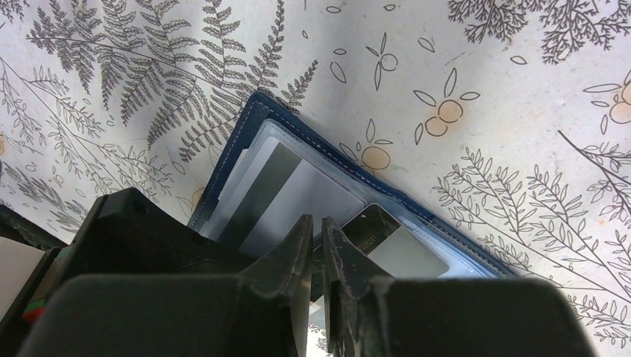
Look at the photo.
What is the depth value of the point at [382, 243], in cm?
About 16.3 cm.

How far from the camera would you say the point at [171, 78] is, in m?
That's 0.156 m.

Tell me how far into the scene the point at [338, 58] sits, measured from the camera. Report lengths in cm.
Estimated at 13.1 cm.

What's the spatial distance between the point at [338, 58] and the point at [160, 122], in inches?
That's roughly 4.0 in.

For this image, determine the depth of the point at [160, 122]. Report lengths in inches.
The depth is 6.7 in.

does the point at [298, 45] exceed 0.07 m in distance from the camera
yes

